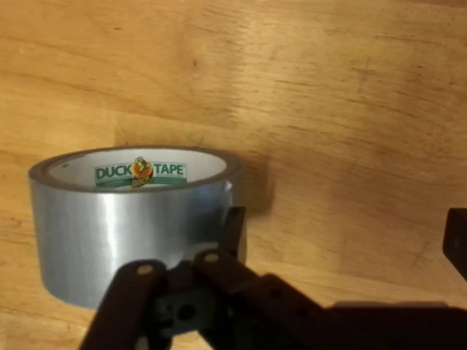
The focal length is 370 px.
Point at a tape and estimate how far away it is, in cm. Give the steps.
Location: (131, 203)
Edges: (36, 235), (224, 212)
Size in the image = √((224 − 36)² + (235 − 212)²) = 189 px
True size ≈ 7.5 cm
Distance from the camera = focal length × true size / size in the image = 370 × 7.5 / 189 = 14.7 cm
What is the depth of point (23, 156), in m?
0.235
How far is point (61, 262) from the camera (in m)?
0.144
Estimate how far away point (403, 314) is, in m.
0.093
